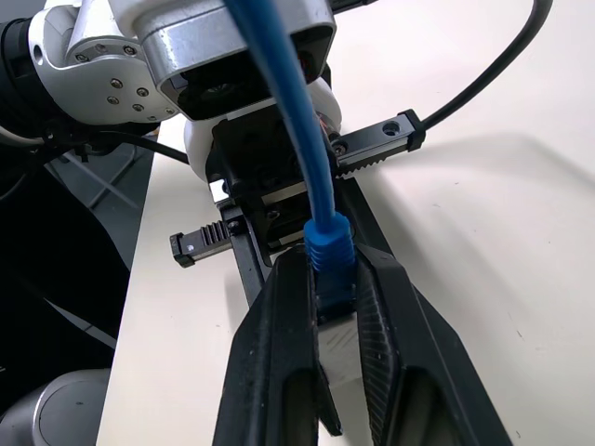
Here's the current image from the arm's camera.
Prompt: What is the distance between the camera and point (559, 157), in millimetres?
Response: about 187 millimetres

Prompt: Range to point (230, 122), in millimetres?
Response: about 120 millimetres

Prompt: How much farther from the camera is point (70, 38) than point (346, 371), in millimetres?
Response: about 65 millimetres

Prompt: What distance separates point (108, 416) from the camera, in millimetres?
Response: about 184 millimetres

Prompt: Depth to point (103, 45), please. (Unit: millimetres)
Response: about 158 millimetres

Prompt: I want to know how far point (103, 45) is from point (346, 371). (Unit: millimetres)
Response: about 165 millimetres

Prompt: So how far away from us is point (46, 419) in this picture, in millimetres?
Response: about 280 millimetres

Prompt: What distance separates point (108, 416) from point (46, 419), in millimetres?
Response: about 146 millimetres

